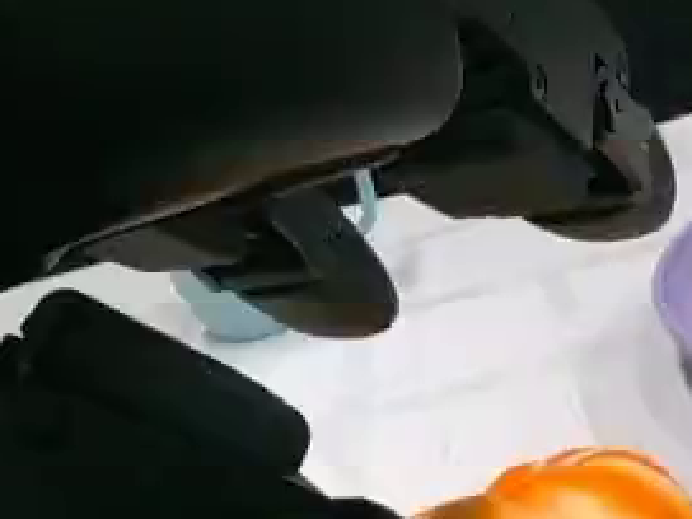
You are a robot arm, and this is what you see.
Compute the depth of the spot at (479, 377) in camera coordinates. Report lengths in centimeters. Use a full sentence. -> The estimated depth of the spot at (479, 377) from the camera is 37.8 centimeters.
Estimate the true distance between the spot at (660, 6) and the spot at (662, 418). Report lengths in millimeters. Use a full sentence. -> The 3D distance between the spot at (660, 6) and the spot at (662, 418) comes to 599 millimeters.
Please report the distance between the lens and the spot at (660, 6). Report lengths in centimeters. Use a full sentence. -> The distance between the lens and the spot at (660, 6) is 82.9 centimeters.
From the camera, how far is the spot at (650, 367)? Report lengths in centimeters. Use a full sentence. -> The depth of the spot at (650, 367) is 34.5 centimeters.
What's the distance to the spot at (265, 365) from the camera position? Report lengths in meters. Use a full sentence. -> The spot at (265, 365) lies at roughly 0.455 meters from the camera.
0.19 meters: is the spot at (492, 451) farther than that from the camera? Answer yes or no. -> Yes
